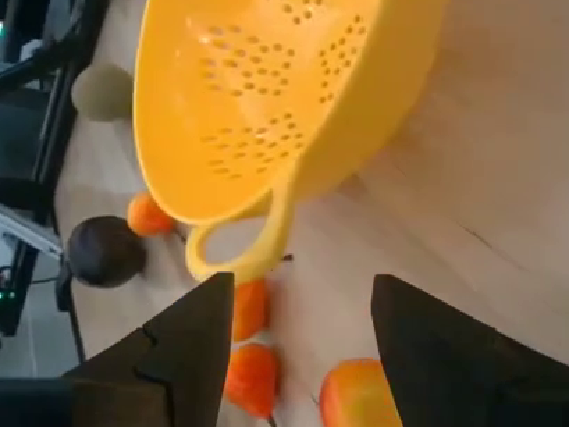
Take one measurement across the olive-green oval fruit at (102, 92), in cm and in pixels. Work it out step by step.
Physical size ≈ 4.8 cm
Endpoints: (102, 64), (102, 120)
Size in pixels = 120 - 64 = 56 px
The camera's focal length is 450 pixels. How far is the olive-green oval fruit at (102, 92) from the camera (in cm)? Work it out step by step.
Distance = focal length * physical size / size in pixels = 450 * 4.8 / 56 = 38.6 cm
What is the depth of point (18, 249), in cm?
71.3
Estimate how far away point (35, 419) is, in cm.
3.5
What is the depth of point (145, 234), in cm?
31.8
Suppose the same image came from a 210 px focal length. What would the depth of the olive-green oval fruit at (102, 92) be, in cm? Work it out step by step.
Distance = focal length * physical size / size in pixels = 210 * 4.8 / 56 = 18.0 cm
